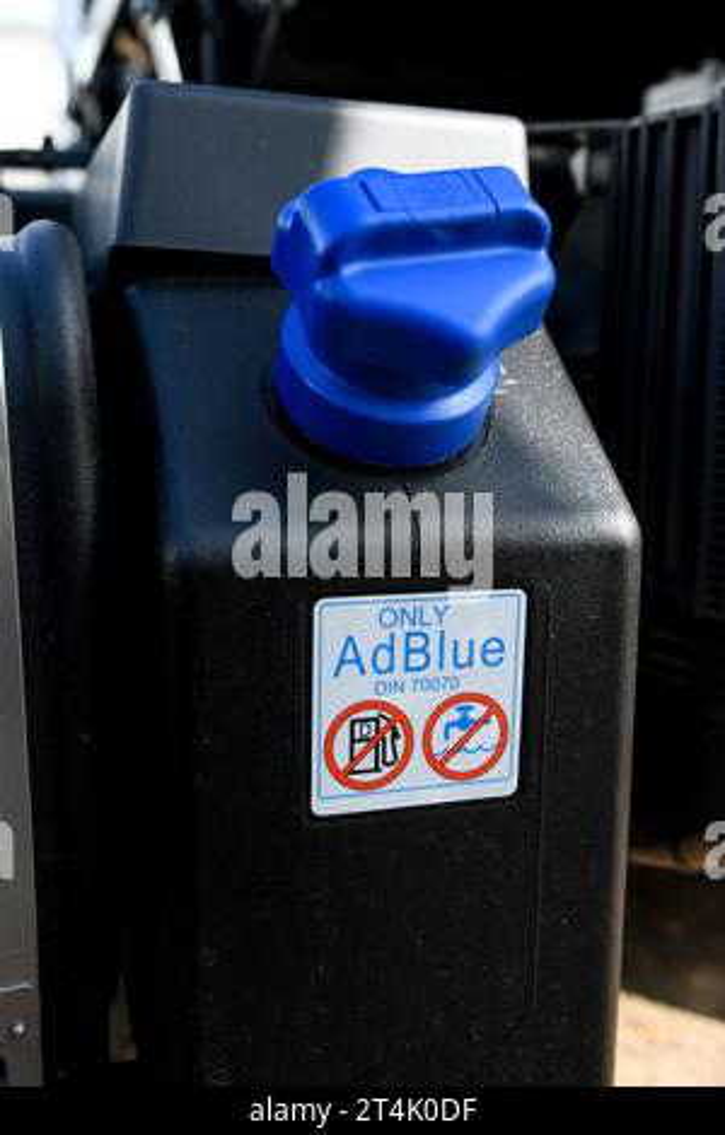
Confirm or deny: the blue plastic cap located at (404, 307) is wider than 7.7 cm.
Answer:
Yes
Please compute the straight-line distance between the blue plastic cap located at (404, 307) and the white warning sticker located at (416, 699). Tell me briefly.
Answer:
My estimate is 18 cm.
